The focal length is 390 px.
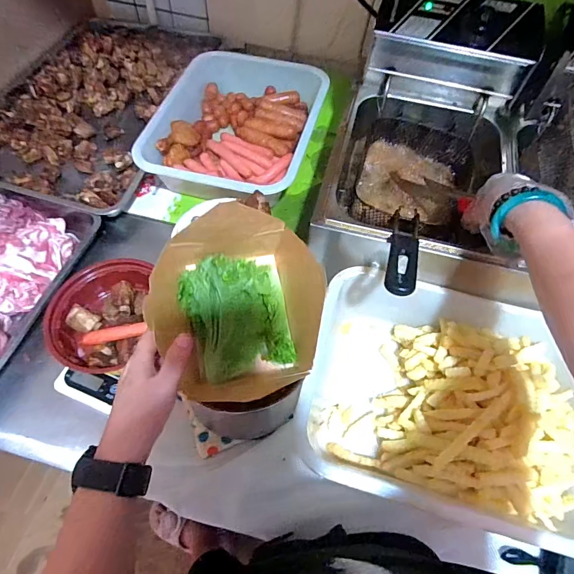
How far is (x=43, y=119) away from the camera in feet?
2.640

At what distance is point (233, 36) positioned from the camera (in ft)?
3.320

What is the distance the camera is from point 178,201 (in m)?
0.756

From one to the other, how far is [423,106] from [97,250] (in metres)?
0.627

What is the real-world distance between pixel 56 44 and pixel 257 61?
0.444m

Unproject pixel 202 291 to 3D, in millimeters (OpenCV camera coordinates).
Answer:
(-106, 6, 484)

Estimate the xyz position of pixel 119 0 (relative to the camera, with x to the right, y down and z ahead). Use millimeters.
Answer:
(-404, -691, 952)

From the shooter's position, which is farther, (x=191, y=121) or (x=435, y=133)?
(x=191, y=121)

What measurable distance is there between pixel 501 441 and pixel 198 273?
0.426 meters

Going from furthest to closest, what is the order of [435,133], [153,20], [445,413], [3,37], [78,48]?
1. [153,20]
2. [78,48]
3. [3,37]
4. [435,133]
5. [445,413]

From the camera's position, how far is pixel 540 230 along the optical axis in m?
0.389

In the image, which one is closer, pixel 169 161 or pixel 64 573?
pixel 64 573

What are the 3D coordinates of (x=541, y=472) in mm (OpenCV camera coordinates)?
(306, 224, 465)

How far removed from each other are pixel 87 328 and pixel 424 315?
508 millimetres

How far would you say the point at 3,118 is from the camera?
789 mm

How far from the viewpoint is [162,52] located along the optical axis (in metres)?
0.895

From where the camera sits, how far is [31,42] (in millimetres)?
823

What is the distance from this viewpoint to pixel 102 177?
2.442 feet

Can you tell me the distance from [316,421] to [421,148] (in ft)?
1.720

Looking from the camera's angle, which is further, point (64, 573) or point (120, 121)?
point (120, 121)

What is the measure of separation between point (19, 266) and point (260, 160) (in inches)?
17.47

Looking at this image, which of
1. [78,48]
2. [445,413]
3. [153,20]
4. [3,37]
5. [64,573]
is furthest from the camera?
[153,20]

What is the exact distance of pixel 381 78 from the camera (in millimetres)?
692
